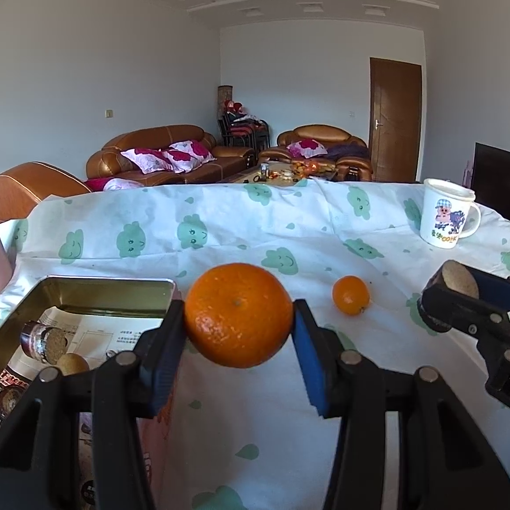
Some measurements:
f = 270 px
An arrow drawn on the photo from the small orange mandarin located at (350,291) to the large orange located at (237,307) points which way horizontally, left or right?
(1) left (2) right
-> (1) left
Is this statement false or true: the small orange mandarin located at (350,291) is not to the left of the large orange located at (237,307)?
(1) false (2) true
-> (2) true
